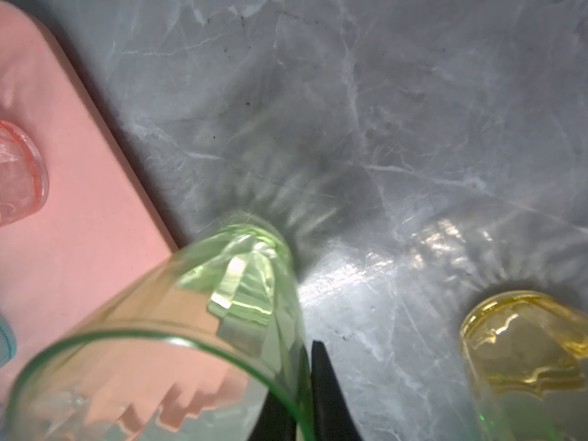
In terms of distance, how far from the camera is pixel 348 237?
0.457 ft

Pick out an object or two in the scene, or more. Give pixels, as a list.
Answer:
- green glass (201, 316)

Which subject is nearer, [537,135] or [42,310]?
[537,135]

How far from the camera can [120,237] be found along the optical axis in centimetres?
17.0

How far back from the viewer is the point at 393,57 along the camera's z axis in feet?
0.367

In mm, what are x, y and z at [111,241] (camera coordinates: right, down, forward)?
(-126, 13, 173)

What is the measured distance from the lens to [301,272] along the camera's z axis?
0.151 meters

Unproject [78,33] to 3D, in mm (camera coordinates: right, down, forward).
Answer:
(-122, -98, 139)

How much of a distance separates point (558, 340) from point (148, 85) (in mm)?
248

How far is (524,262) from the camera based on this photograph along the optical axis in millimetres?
124

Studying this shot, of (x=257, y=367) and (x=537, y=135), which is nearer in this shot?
(x=257, y=367)

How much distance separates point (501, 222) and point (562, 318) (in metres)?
0.053

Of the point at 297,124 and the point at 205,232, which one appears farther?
the point at 205,232

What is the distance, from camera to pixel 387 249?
0.137 metres

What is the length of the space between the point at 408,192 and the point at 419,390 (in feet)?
0.390

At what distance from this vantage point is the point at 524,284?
127mm

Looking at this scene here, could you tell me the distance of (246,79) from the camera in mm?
128

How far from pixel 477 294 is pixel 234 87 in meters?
0.167
